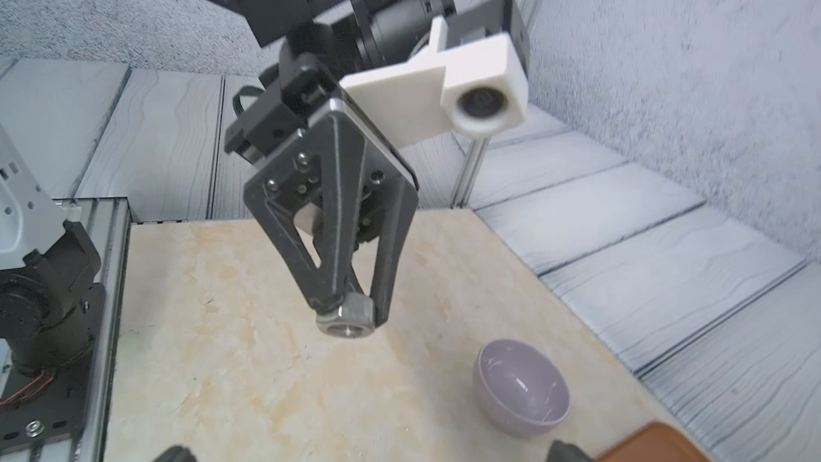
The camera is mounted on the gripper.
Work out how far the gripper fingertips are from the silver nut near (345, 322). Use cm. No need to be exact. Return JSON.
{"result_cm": 6}
